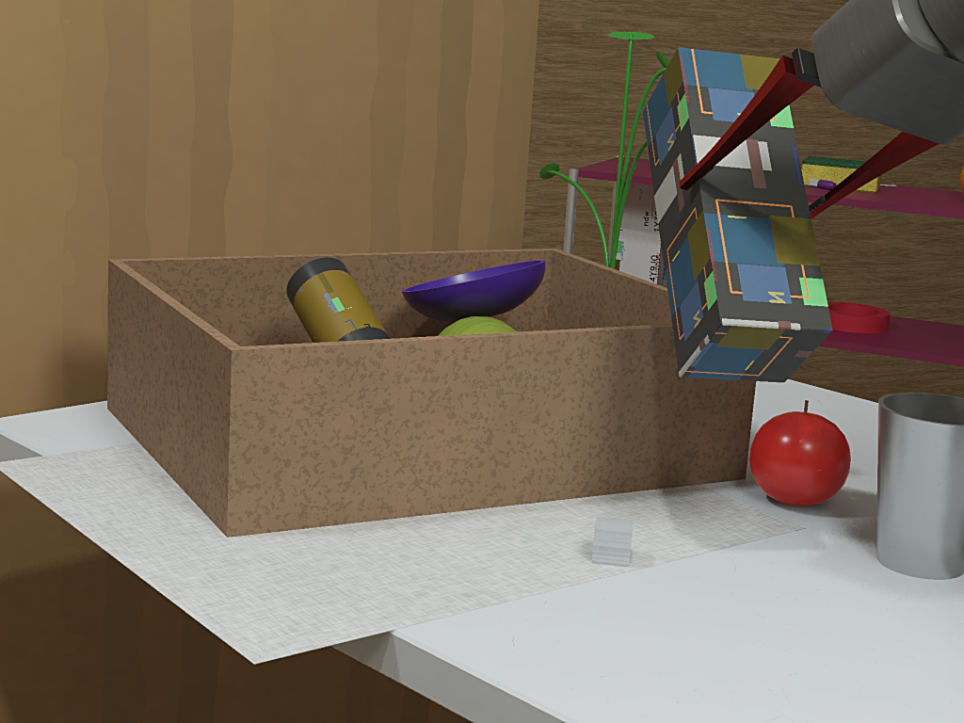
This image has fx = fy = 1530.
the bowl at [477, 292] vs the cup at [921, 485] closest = The cup
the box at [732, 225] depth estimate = 90.0 centimeters
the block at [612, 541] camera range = 94.3 centimeters
